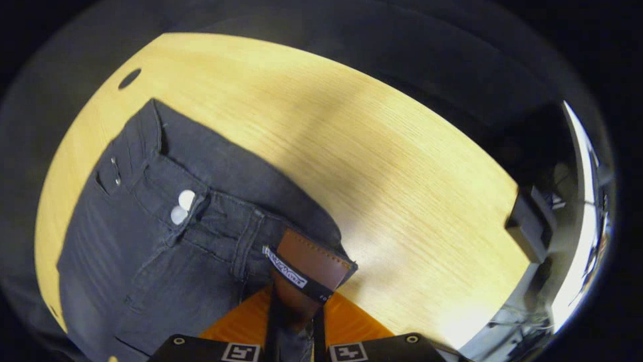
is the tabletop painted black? No, it has a light wood finish.
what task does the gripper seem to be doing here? It seems to be handling a pair of dark jeans by the waistband, near the brown patch.
Check whether the distance from the camera to the table near <371, 154> is below 300 millimetres. Write 1 for yes and 0 for no. 1
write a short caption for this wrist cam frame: A gripper with orange fingers reaches the waistband of dark jeans on a light wood table.
Depth check: is the spot at pixel <320, 267> in front of the spot at pixel <399, 233> from the camera's point of view? Write 1 for yes and 0 for no. 1
